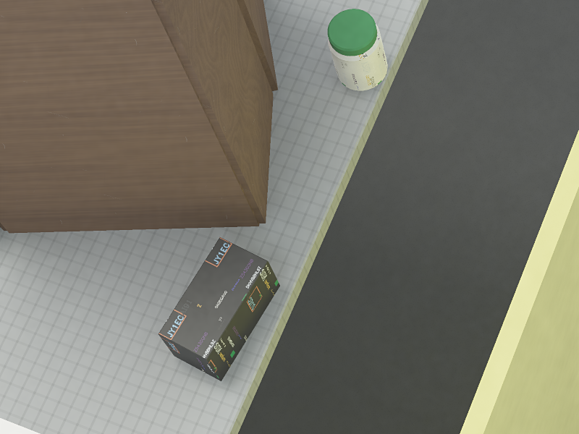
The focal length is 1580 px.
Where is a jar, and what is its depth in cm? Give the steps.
Pixel: (357, 49)
Edge pixels: (332, 56), (381, 42)
Size in the image = sqrt((381 - 332)^2 + (56 - 42)^2) = 51 px
Actual size ≈ 5.8 cm
Depth = focal length * actual size / size in the image = 1580 * 5.8 / 51 = 179.7 cm
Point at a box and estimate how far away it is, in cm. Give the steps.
Pixel: (220, 309)
Edge pixels: (187, 362), (253, 254)
Size in the image = sqrt((253 - 187)^2 + (362 - 254)^2) = 127 px
Actual size ≈ 13.9 cm
Depth = focal length * actual size / size in the image = 1580 * 13.9 / 127 = 172.9 cm
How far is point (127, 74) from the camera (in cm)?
149.7
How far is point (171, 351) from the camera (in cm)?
174.8
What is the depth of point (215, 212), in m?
1.779
